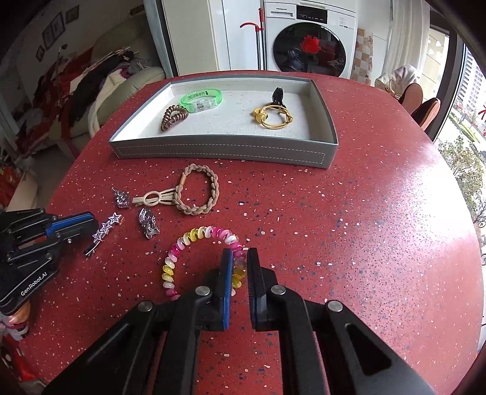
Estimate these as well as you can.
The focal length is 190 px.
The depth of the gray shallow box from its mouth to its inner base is 3 centimetres.
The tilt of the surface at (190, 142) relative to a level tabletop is 86 deg.
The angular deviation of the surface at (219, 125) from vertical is 89 deg.
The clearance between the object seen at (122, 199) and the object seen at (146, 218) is 2 centimetres.
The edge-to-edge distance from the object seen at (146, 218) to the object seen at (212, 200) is 2 centimetres.
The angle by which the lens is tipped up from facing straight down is 36 deg.
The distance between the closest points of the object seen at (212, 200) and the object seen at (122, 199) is 6 centimetres.
